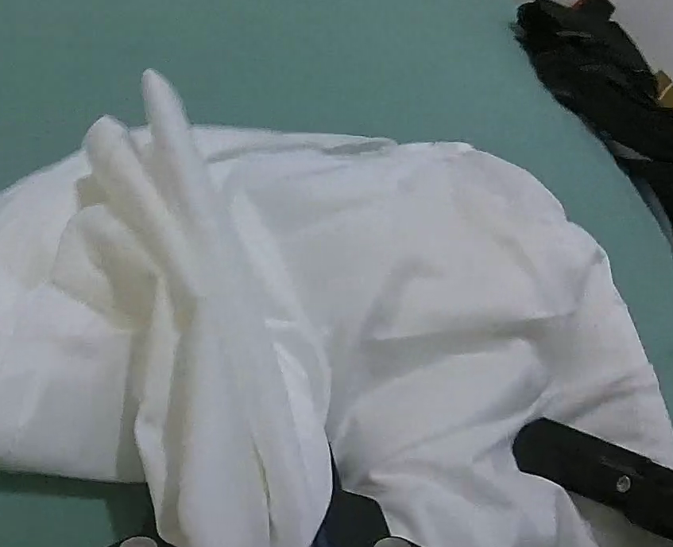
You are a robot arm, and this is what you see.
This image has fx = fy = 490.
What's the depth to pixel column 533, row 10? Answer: 68.1 cm
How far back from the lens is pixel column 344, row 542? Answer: 8.1 cm
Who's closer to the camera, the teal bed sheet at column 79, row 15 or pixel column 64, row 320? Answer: pixel column 64, row 320
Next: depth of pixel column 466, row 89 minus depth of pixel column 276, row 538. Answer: 29.3 cm
